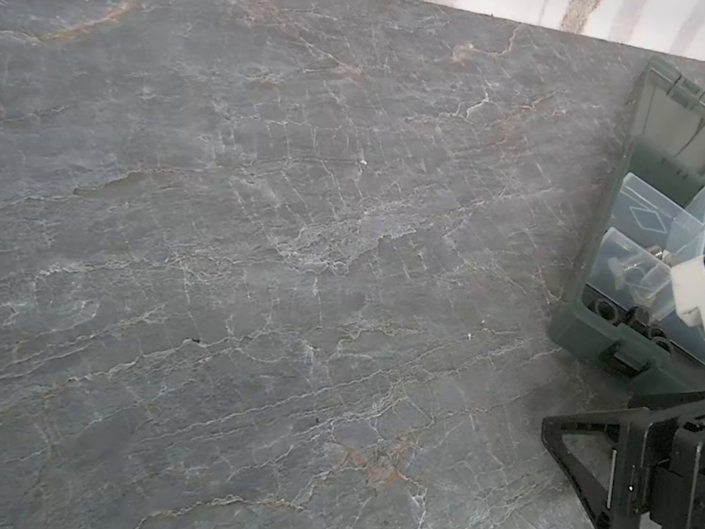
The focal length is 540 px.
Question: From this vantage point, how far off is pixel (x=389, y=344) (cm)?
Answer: 33.9 centimetres

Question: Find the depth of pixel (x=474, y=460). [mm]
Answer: 308 millimetres

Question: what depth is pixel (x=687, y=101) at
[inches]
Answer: 21.1 inches

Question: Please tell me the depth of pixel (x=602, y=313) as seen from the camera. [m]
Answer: 0.373 metres

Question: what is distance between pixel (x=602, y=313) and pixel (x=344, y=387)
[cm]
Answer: 19.9 centimetres

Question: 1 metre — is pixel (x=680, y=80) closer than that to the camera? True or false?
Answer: True

